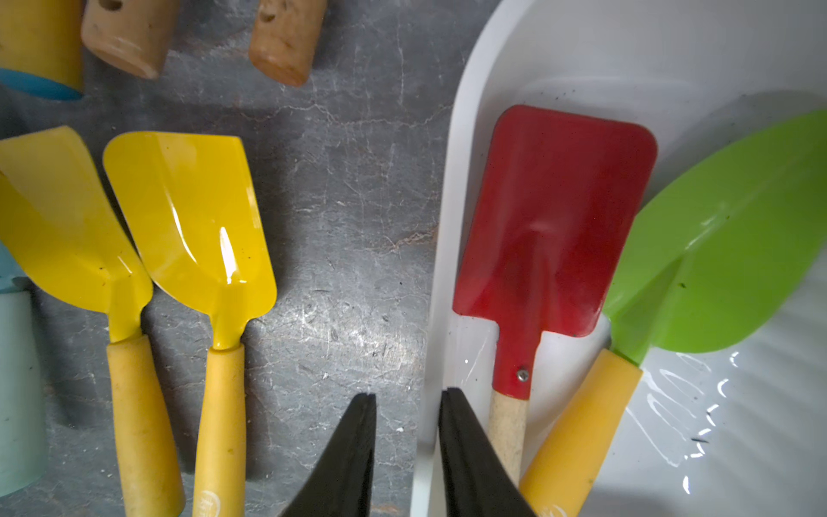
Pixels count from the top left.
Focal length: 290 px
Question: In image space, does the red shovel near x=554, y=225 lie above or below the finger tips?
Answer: above

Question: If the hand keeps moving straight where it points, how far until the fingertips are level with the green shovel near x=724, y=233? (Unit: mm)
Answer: 49 mm

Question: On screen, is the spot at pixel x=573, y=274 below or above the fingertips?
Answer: above

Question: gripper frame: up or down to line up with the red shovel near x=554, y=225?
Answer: up

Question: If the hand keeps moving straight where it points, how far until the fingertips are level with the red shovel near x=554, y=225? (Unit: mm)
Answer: 55 mm

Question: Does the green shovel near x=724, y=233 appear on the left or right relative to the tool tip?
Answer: right

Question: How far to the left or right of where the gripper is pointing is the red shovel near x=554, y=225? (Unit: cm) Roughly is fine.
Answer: 6 cm right

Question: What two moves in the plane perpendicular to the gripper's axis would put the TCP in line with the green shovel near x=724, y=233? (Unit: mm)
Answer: 131 mm right; 40 mm up

